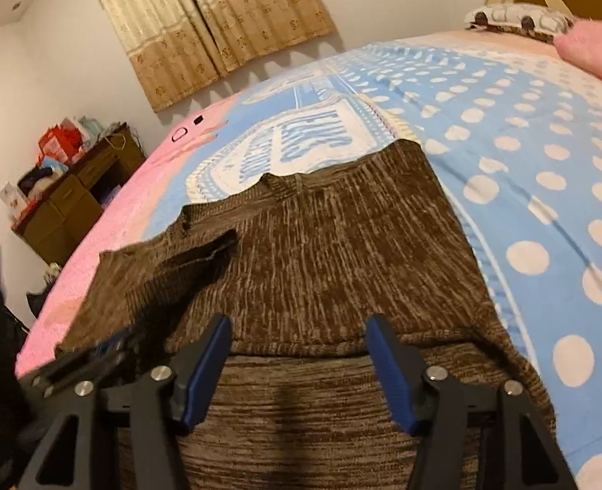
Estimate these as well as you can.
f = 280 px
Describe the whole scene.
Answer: A brown, streaky knitted top lies partly folded on a bed with a light blue and pink cover that has white dots. Dark gripper fingers with blue pads reach in from the bottom edge of the view. Behind the bed are patterned tan curtains and a wooden desk piled with assorted items.
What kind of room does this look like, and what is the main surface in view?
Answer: A bedroom, with a bed
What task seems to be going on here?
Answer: Folding a garment
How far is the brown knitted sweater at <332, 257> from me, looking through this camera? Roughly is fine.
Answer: ~189 mm
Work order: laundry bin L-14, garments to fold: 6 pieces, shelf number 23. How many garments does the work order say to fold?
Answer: 6 pieces
